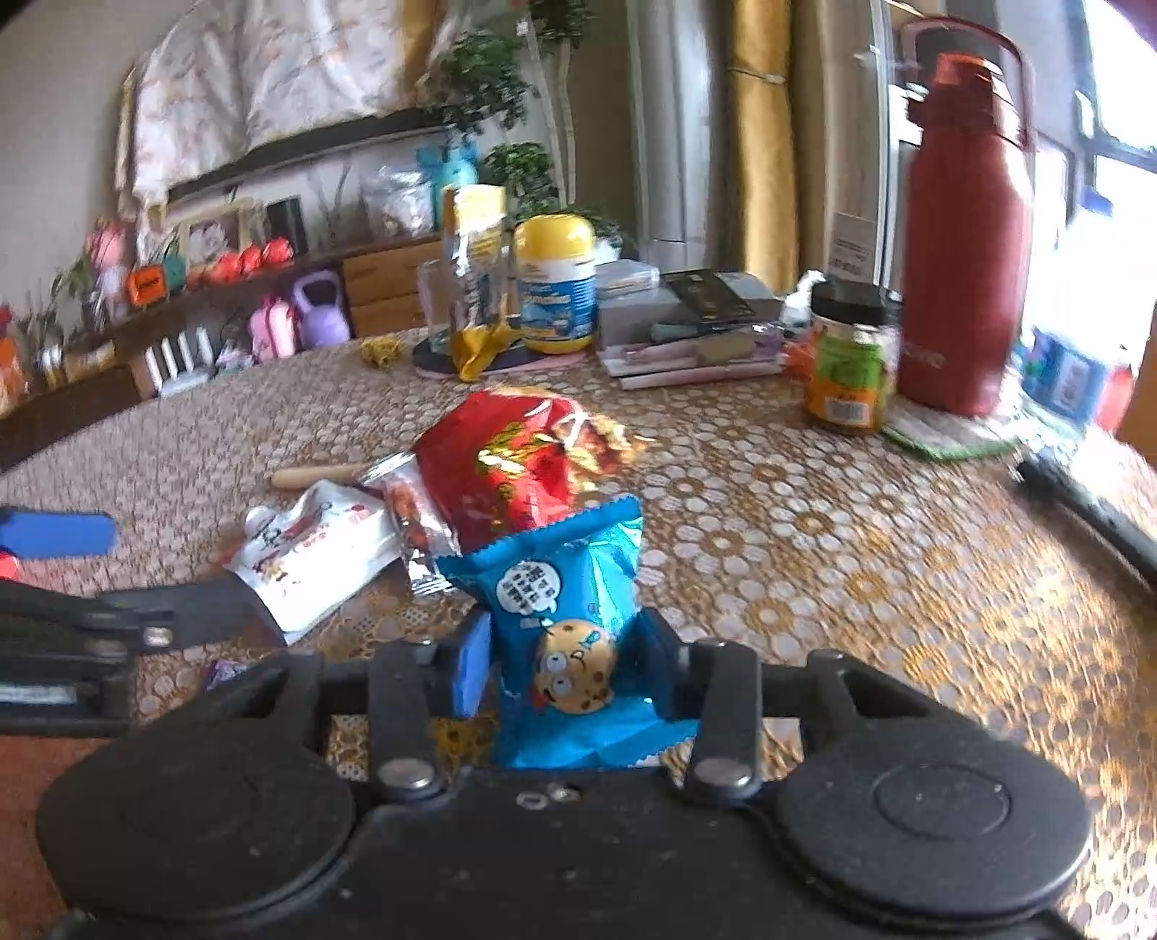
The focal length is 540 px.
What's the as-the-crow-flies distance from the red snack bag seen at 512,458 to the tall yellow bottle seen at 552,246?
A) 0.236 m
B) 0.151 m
A
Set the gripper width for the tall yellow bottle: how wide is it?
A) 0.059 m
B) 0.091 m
A
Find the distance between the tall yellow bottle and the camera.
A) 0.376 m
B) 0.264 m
A
